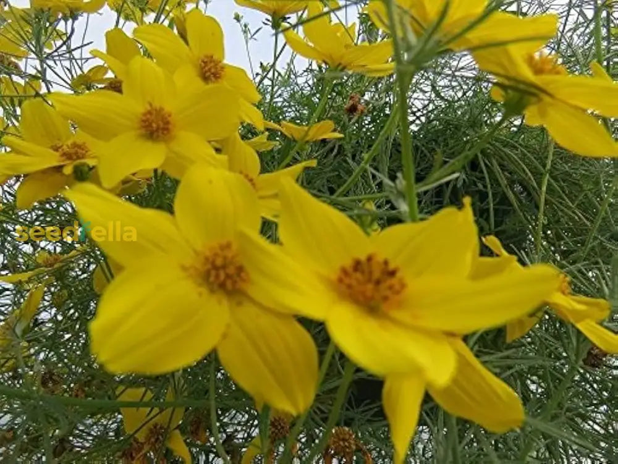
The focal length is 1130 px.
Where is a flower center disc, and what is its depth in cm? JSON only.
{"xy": [371, 282], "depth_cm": 15.8}
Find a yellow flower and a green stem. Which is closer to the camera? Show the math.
Yellow flower: pixel (387, 283), depth: about 16.1 cm
Green stem: pixel (542, 199), depth: about 26.5 cm
Comparison: 16.1 < 26.5
Closer to the camera: yellow flower
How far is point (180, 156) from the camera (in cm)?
20.4
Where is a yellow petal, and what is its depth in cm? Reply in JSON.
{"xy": [477, 299], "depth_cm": 15.1}
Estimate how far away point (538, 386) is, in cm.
29.4
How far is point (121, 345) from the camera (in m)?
0.15
